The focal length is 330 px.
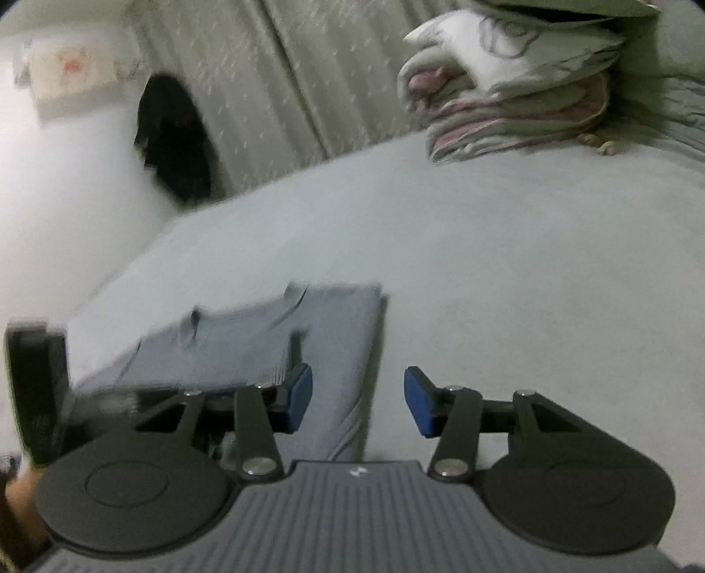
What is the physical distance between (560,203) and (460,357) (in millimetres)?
249

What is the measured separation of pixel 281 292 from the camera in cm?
40.8

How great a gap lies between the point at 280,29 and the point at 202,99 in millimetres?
803

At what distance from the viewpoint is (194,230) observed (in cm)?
121.6

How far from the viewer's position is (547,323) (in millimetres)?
202

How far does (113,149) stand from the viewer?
64.68 inches

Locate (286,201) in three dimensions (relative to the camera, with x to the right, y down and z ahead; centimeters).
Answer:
(-19.9, -25.9, 90.9)

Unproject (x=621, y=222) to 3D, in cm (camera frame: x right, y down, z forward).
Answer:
(26.7, -6.9, 24.3)

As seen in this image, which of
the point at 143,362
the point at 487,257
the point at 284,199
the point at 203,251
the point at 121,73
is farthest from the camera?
the point at 121,73

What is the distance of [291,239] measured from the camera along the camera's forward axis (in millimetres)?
579

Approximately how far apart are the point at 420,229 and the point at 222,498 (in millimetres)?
394

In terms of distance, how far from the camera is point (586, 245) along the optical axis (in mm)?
245

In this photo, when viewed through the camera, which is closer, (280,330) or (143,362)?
(280,330)

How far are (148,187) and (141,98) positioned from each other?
2.327 ft

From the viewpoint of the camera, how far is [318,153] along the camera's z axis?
2.247 meters

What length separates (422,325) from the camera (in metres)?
0.257

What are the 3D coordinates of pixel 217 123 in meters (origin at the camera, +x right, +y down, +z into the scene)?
(-1.059, -1.285, 2.125)

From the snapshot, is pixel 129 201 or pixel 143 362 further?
pixel 129 201

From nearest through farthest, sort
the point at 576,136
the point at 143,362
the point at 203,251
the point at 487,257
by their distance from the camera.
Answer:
the point at 487,257
the point at 143,362
the point at 576,136
the point at 203,251

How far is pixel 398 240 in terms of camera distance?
0.407 meters

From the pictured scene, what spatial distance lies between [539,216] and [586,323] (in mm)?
180

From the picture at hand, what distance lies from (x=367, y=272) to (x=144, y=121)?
2.345 meters

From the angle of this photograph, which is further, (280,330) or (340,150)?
(340,150)
